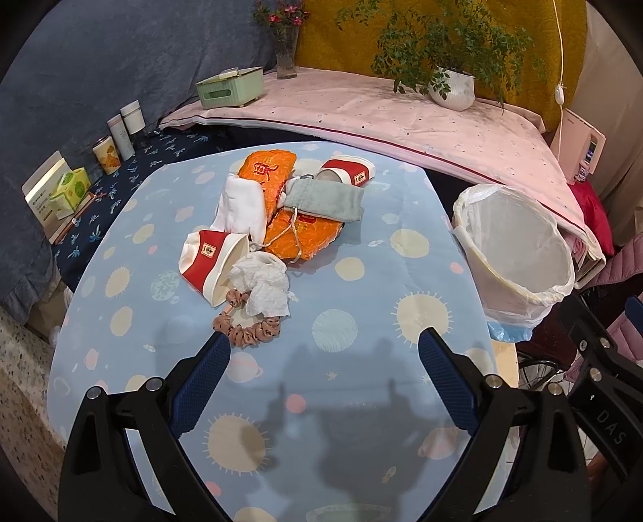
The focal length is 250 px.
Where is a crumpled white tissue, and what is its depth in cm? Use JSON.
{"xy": [265, 287], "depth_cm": 24.5}
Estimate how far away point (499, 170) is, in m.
0.372
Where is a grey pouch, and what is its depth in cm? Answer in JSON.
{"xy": [325, 198], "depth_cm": 30.4}
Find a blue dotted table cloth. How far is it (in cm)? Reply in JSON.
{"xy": [354, 321], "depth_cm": 25.1}
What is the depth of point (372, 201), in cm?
36.7
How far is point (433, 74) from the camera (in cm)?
54.3
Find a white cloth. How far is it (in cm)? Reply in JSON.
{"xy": [243, 209], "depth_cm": 27.6}
